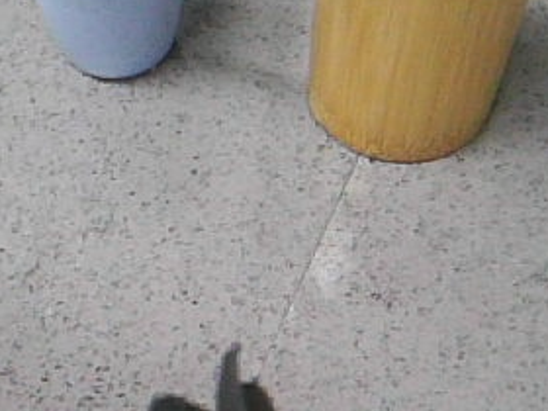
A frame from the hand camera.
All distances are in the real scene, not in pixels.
Question: How much distance lies between the spot at pixel (273, 259) and the spot at pixel (22, 394), point to point?
Answer: 110 mm

Question: What's the as-the-crow-flies distance from the spot at pixel (545, 206) to the spot at pixel (81, 331)?
Answer: 194 mm

Question: How far away from the viewer does the spot at pixel (81, 331) sit?
Answer: 366 mm

